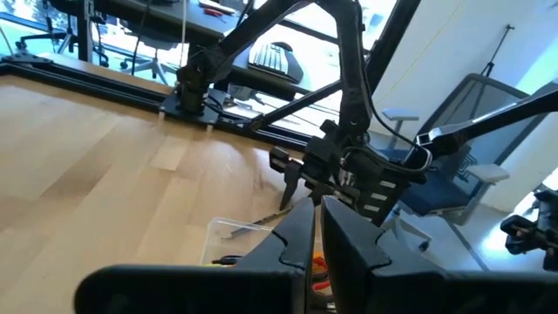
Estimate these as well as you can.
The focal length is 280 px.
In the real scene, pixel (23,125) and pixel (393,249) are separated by 612 mm, point to point.
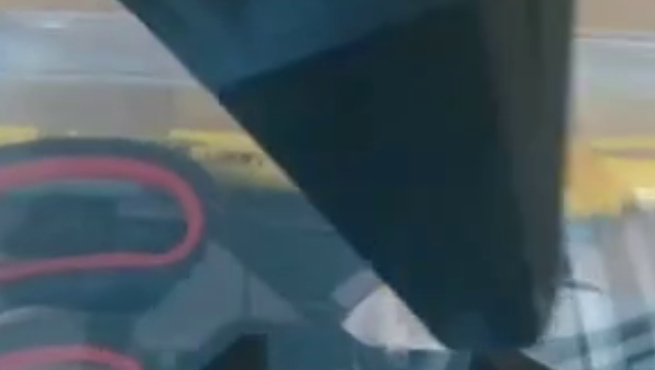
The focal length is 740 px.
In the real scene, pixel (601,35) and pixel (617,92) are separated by 16 mm, point to point.
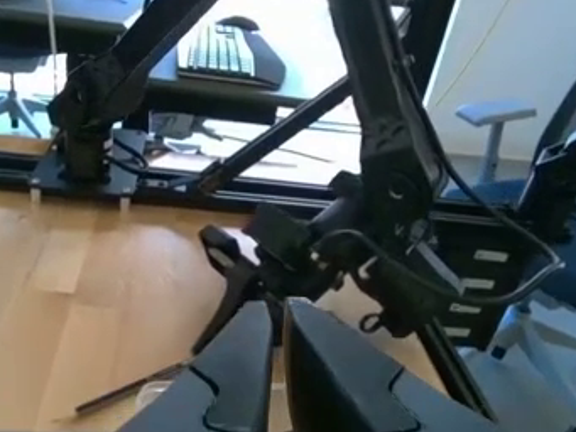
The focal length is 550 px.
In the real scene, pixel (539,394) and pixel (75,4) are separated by 1767 mm, point to point.
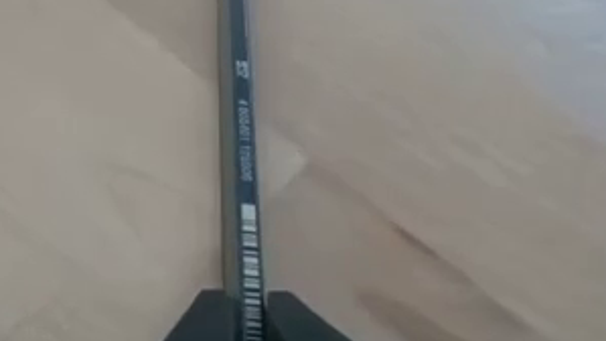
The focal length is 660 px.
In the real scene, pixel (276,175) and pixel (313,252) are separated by 17 mm, point to point.
